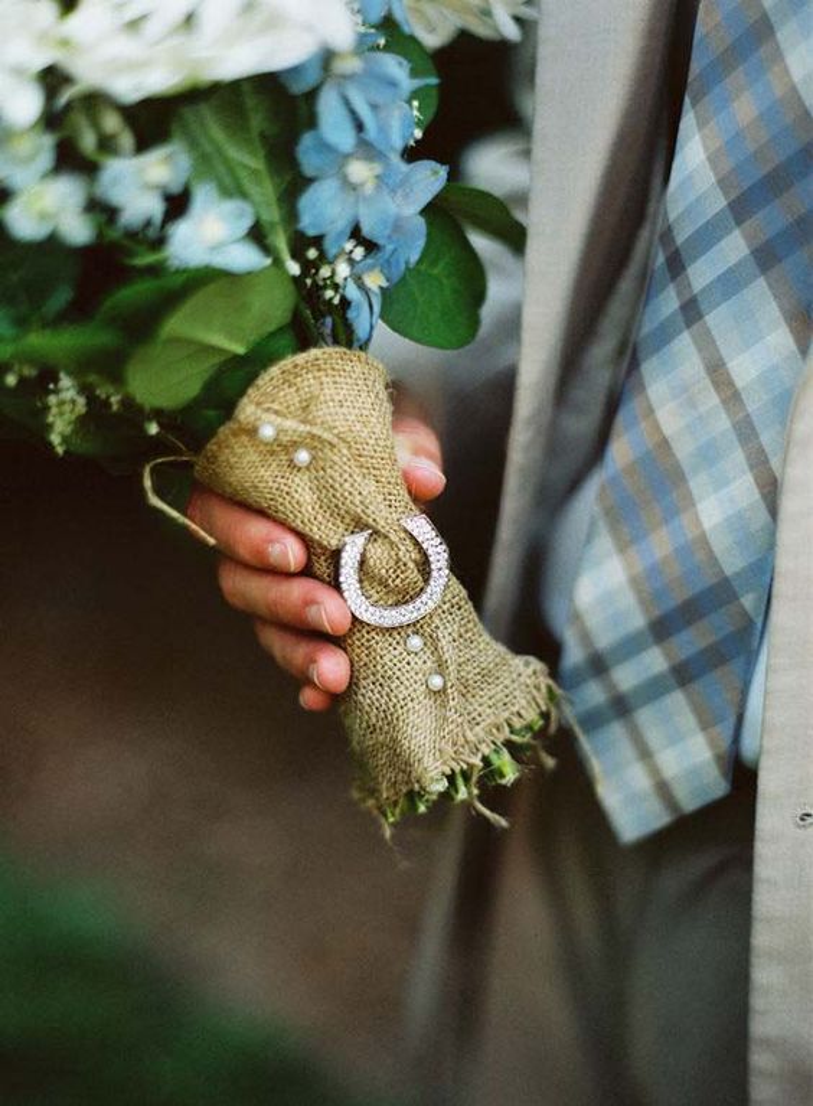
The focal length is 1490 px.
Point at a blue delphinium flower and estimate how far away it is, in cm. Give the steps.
Location: (362, 193)
Opposite edges: (306, 189), (431, 198)
Apparent span = sqrt((431 - 306)**2 + (198 - 189)**2) = 125 px
Physical span ~ 3.6 cm
Depth = focal length * physical span / apparent span = 1490 * 3.6 / 125 = 42.9 cm
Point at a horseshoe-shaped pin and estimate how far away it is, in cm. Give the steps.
Location: (402, 609)
Opposite edges: (346, 602), (447, 550)
Apparent span = sqrt((447 - 346)**2 + (602 - 550)**2) = 114 px
Physical span ~ 3.6 cm
Depth = focal length * physical span / apparent span = 1490 * 3.6 / 114 = 47.1 cm
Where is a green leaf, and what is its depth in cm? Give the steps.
Location: (248, 150)
Opposite edges: (219, 88), (289, 255)
Apparent span = sqrt((289 - 219)**2 + (255 - 88)**2) = 181 px
Physical span ~ 5.0 cm
Depth = focal length * physical span / apparent span = 1490 * 5.0 / 181 = 41.2 cm
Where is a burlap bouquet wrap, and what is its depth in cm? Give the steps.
Location: (391, 577)
Opposite edges: (274, 365), (469, 767)
Apparent span = sqrt((469 - 274)**2 + (767 - 365)**2) = 447 px
Physical span ~ 14.2 cm
Depth = focal length * physical span / apparent span = 1490 * 14.2 / 447 = 47.3 cm
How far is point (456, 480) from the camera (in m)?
0.651
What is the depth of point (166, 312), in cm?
40.7
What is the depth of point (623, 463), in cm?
56.0
